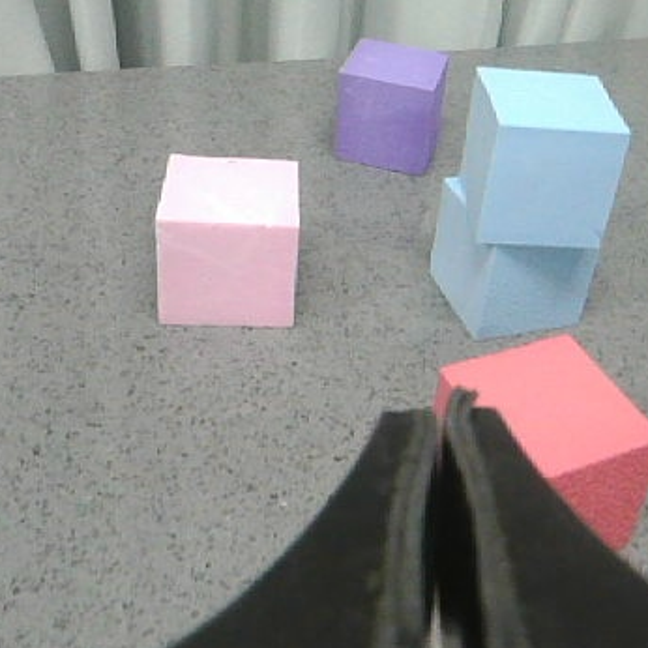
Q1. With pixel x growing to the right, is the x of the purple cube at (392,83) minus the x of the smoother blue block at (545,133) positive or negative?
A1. negative

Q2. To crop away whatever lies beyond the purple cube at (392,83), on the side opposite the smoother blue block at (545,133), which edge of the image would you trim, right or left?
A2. left

